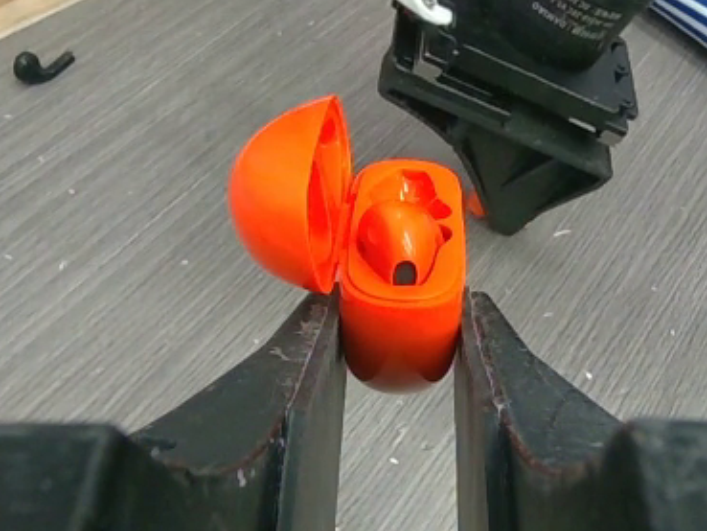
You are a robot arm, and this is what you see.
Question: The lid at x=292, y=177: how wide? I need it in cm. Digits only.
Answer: 2.0

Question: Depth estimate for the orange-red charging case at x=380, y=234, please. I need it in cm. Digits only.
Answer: 12.0

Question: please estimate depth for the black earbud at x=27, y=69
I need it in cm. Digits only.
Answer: 39.1

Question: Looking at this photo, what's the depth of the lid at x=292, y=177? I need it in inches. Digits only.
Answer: 4.5

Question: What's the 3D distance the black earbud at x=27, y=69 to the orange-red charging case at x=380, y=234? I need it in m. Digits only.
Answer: 0.343

